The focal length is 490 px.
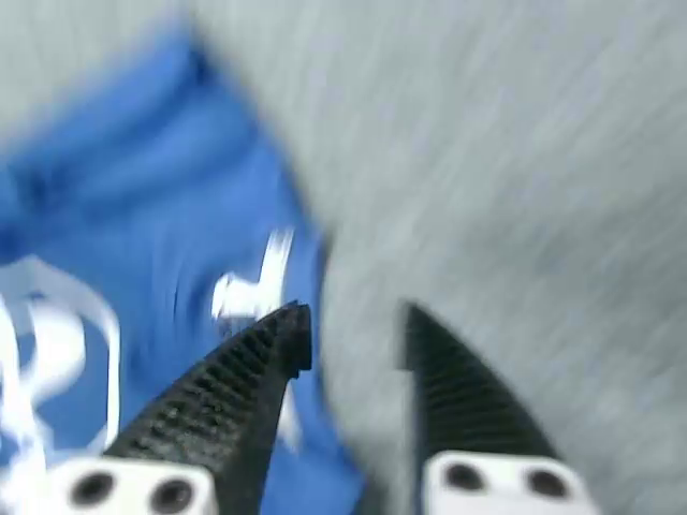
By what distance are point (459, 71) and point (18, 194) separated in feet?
0.66

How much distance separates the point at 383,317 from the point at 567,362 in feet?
0.21

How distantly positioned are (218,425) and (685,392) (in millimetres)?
153

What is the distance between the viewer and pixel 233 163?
0.648 feet

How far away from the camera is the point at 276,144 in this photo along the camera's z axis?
0.635ft

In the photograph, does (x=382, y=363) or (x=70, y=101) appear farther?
(x=70, y=101)

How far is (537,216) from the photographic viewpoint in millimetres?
171

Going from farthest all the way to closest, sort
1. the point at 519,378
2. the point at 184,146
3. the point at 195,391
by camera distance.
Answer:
the point at 184,146 > the point at 519,378 > the point at 195,391

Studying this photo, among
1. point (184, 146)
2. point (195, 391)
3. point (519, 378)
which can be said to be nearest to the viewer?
point (195, 391)

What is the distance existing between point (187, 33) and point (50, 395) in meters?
0.17

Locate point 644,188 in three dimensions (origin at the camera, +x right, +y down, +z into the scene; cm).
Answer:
(10.2, -2.1, 16.3)

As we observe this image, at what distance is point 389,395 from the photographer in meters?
0.18

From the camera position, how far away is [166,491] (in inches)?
2.91

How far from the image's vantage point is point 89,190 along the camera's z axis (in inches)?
8.47

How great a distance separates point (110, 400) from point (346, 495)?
11.0 cm

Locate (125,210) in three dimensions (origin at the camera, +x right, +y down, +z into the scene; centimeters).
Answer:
(-9.1, -1.8, 21.0)

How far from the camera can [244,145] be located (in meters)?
0.20

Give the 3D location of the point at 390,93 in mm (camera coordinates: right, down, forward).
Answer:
(20, -59, 183)

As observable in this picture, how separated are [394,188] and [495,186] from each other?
0.04 m

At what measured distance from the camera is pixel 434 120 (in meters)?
0.18

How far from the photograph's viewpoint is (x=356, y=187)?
18.6cm
